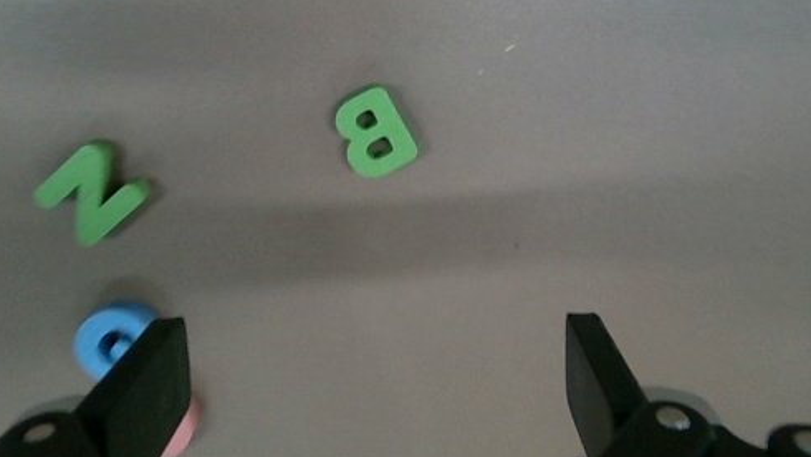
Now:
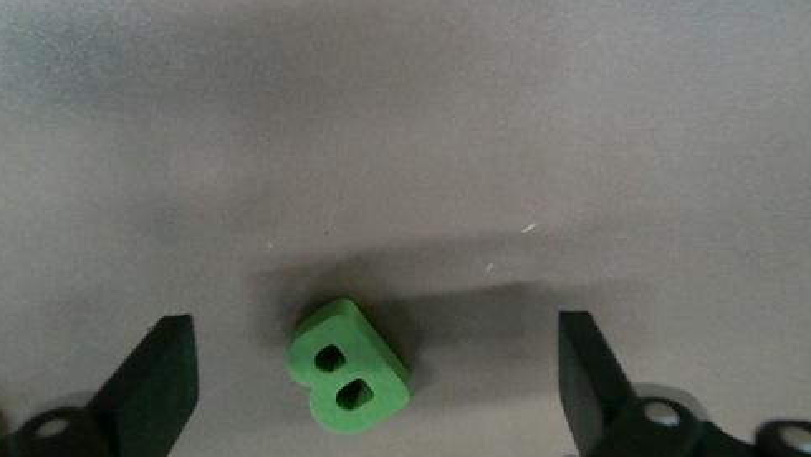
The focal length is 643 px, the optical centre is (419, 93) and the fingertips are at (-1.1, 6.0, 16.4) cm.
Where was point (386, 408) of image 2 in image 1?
[401, 159]
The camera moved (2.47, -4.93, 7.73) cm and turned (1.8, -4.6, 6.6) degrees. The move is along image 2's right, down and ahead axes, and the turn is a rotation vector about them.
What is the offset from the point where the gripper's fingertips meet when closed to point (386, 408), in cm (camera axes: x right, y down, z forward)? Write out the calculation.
Same point in image 1: (401, 159)
Lens distortion: small
With the camera's turn undone = (401, 159) rotated by (-1.8, 4.6, -6.6) degrees = (461, 178)
Shift in y = 178 − 408 = -230 px
Pixels from centre = 178 − 93 = 85 px
Depth = (focal length × move down − pixels from centre × move ahead) / shift = (643 × (-4.93) − 85 × 7.73) / (-230) = (-3169.99 − 657.05) / (-230) = -3827.04 / (-230) = 16.6 cm
Right of the camera = (x − centre x) × depth / focal length = (386 − 419) × 16.6 / 643 = -0.9 cm
Down from the camera = (y − centre y) × depth / focal length = (408 − 93) × 16.6 / 643 = 8.1 cm
Offset = (right, down, depth) − fingertips = (-0.9, 8.1, 16.6) − (-1.1, 6.0, 16.4) = (0.2, 2.1, 0.2) cm
Would closing now pinch that exact spot? no
